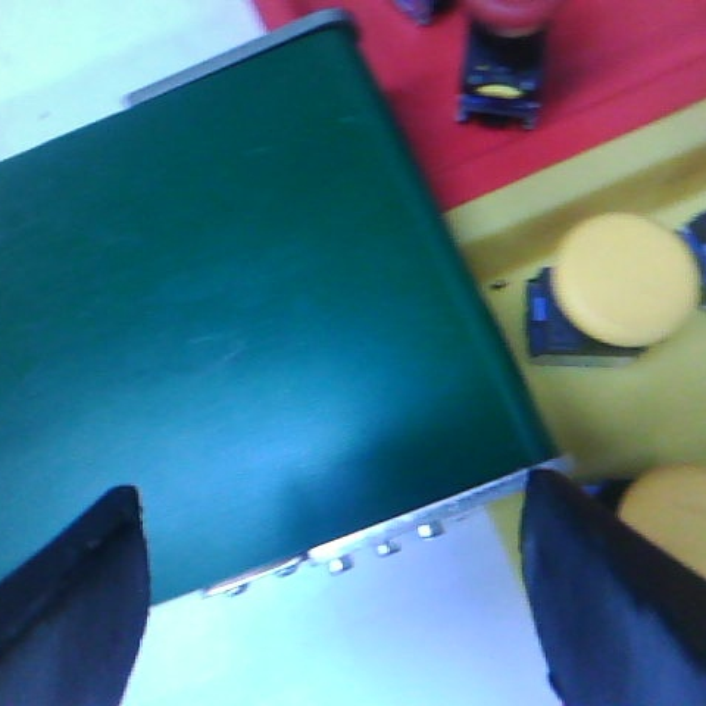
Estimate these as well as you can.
Is the yellow button seen at <627, 278> narrow enough to be grasped by fingers that can open only to 2 centimetres?
nope
In the wrist camera's frame, what's the left/right, up/down and forward/back translation from the yellow tray seen at <689, 403> to the yellow button seen at <627, 278>? I need it in centimeters.
left by 5.0 centimetres, then up by 4.1 centimetres, then back by 6.7 centimetres
Toward the yellow button seen at <627, 278>: does the red tray seen at <630, 62> go closer to the camera or farther from the camera?
closer
Measured from the yellow button seen at <627, 278>, is the red tray seen at <630, 62> up or down in the camera frame?
up
Without touching the camera, which way should the red tray seen at <630, 62> be moved sideways so that it's centred horizontally in the frame?
left
